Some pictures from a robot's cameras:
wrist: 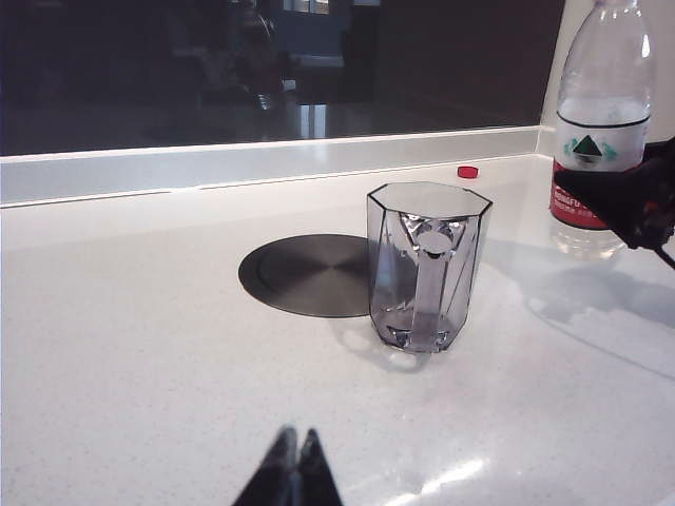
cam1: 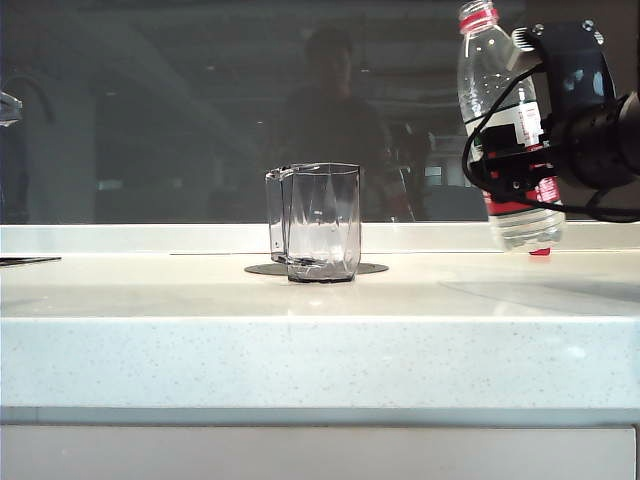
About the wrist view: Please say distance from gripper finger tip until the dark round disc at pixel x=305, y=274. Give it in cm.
34.2

